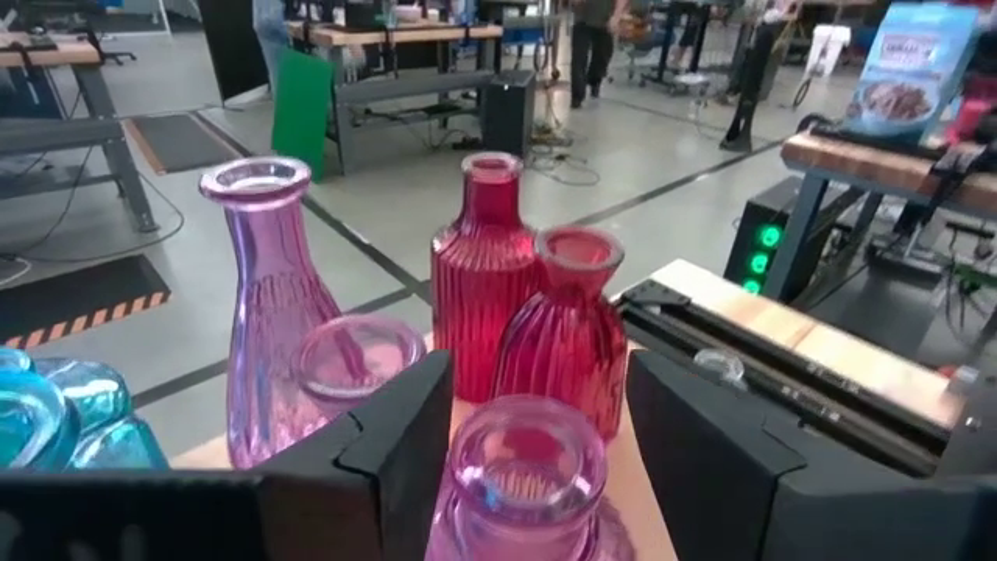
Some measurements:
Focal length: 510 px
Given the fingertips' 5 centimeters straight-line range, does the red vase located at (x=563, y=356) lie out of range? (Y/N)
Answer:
Y
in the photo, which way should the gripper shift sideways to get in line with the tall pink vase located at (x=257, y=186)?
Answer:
left
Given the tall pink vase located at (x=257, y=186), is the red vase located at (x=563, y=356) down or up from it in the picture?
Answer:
down
